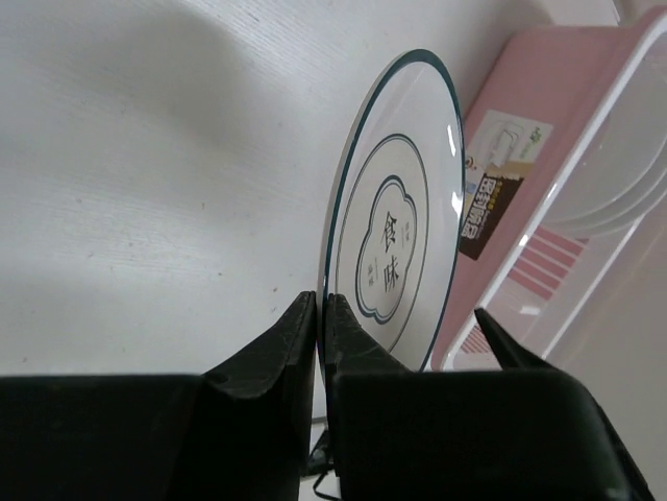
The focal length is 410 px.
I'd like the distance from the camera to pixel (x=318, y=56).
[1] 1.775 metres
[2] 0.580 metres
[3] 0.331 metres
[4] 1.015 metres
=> 3
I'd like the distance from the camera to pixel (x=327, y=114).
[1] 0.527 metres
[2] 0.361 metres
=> 2
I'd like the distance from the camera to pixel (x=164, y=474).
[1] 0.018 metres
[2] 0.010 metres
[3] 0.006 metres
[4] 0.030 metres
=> 4
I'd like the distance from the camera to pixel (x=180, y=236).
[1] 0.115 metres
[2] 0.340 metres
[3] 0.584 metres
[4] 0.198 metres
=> 2
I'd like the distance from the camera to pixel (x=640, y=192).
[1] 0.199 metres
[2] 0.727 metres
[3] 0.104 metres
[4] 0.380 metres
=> 4
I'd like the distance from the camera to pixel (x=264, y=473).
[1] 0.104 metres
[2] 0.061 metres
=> 2
